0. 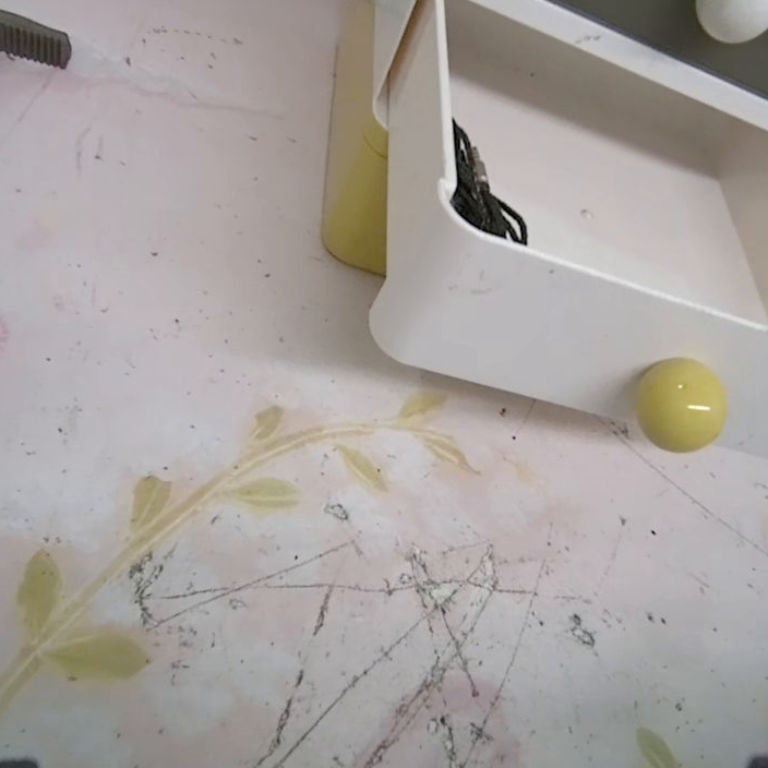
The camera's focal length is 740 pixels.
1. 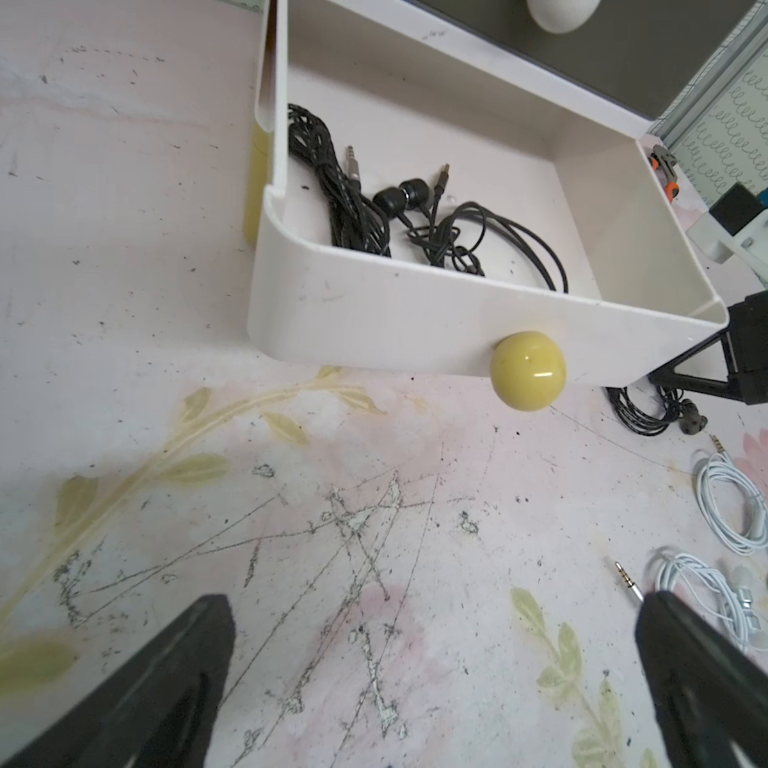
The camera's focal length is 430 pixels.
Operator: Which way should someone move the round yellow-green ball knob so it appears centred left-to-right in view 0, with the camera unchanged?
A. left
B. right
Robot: A
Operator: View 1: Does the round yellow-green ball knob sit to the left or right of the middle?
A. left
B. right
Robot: B
